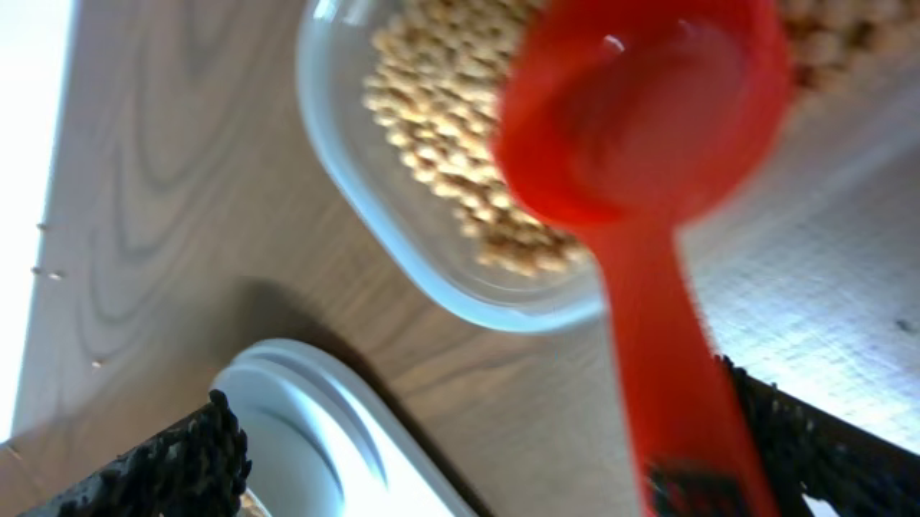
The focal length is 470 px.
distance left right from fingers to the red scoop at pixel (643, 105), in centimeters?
right by 4.6 centimeters
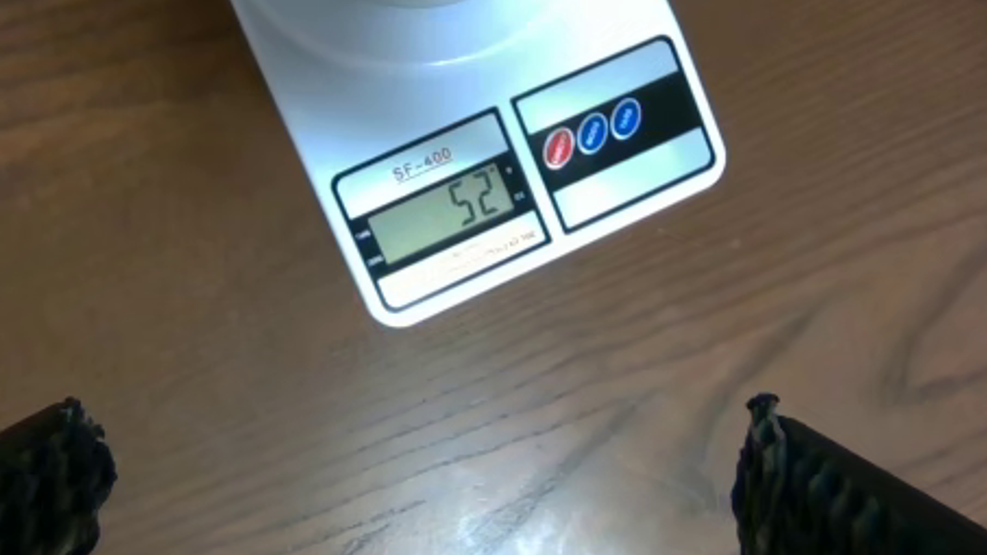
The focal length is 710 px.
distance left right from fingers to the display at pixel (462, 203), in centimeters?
right by 1.3 centimeters
